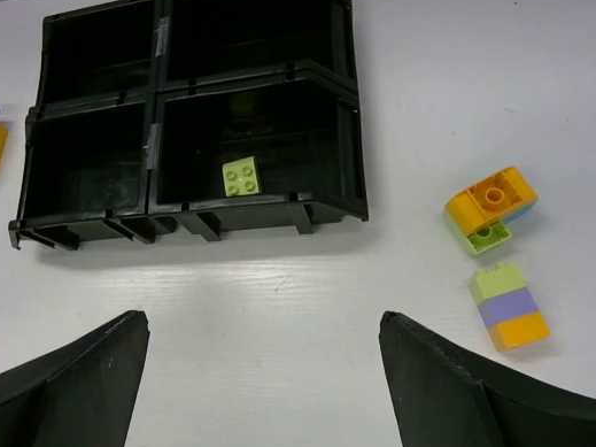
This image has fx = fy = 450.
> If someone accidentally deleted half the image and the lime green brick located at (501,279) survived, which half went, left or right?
Left.
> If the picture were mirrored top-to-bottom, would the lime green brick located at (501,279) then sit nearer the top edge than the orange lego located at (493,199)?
Yes.
